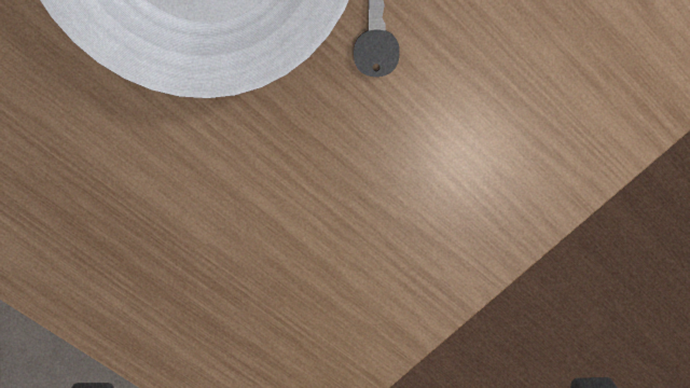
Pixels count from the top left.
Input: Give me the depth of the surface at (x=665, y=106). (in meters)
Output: 0.290 m
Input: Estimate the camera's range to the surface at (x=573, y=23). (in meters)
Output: 0.275 m
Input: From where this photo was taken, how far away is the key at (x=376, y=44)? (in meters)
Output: 0.276 m
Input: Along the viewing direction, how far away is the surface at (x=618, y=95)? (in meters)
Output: 0.288 m
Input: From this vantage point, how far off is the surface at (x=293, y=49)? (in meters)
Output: 0.262 m
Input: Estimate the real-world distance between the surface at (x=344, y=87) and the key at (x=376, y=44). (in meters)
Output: 0.028 m
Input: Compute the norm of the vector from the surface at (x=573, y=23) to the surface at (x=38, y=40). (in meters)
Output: 0.273 m
